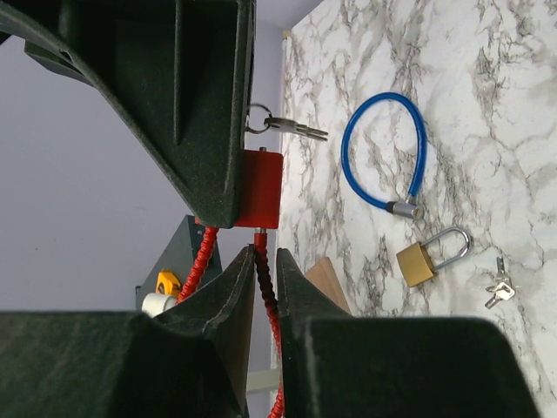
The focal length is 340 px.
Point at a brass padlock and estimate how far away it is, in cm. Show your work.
Pixel: (419, 269)
Edge pixels: (401, 271), (470, 237)
Size in pixels = √((470 - 401)² + (271 - 237)²) = 77 px
True size ≈ 11.3 cm
Distance from the camera = focal length × true size / size in pixels = 340 × 11.3 / 77 = 49.9 cm
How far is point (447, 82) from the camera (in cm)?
51.3
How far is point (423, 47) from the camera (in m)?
0.555
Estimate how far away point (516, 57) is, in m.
0.436
